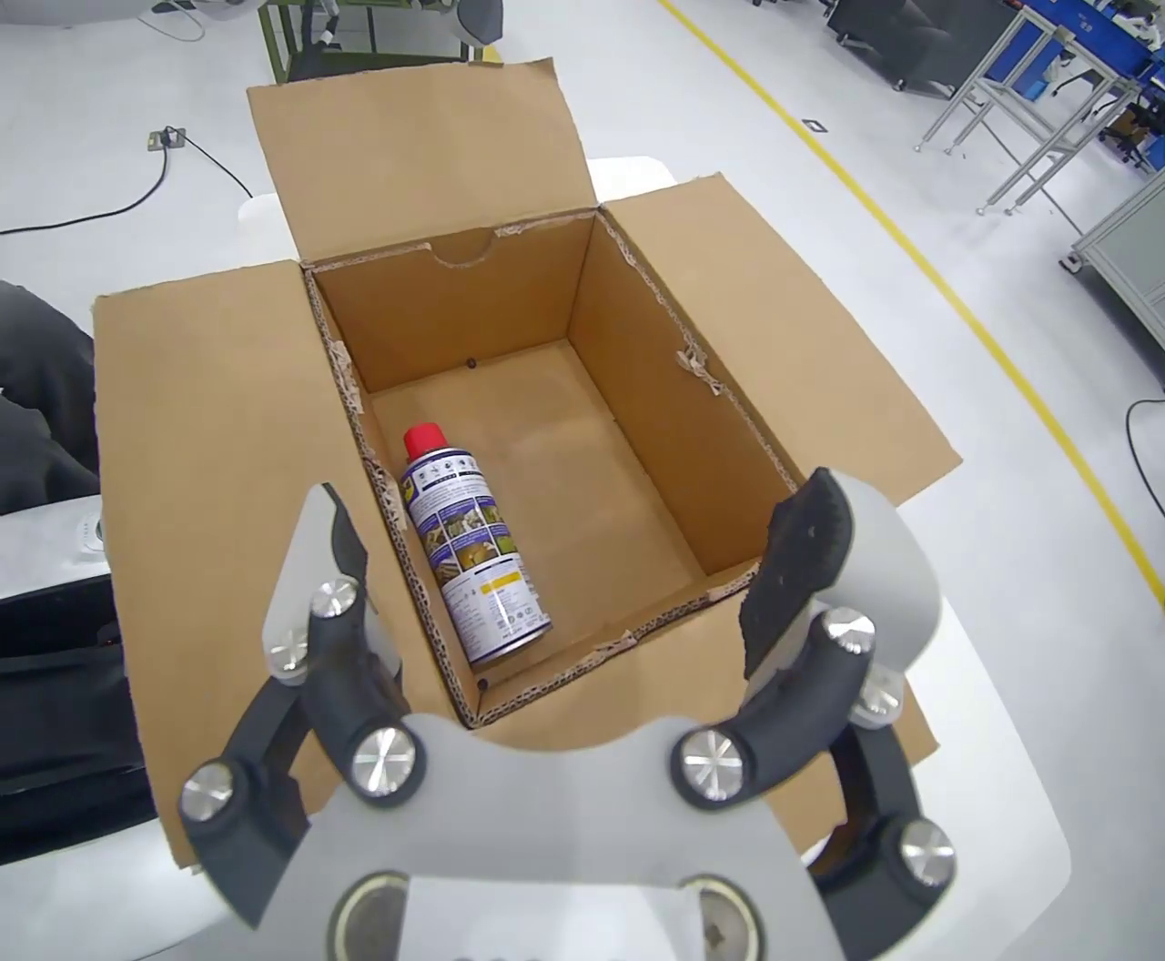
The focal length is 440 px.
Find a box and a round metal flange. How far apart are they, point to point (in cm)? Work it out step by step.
Box: pixel (641, 369), depth ≈ 38.0 cm
Round metal flange: pixel (730, 919), depth ≈ 4.6 cm
Offset in the image plane ≈ 14.4 cm
Depth offset = 38.0 - 4.6 = 33.4 cm
Straight-line distance = sqrt(offset in the image plane^2 + depth offset^2) = sqrt(14.4^2 + 33.4^2) = 36.4 cm
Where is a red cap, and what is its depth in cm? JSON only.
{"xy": [422, 439], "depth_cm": 35.9}
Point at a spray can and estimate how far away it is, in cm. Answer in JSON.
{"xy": [491, 599], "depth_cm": 30.1}
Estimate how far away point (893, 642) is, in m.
0.07
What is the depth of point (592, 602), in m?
0.37
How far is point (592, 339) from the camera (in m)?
0.44
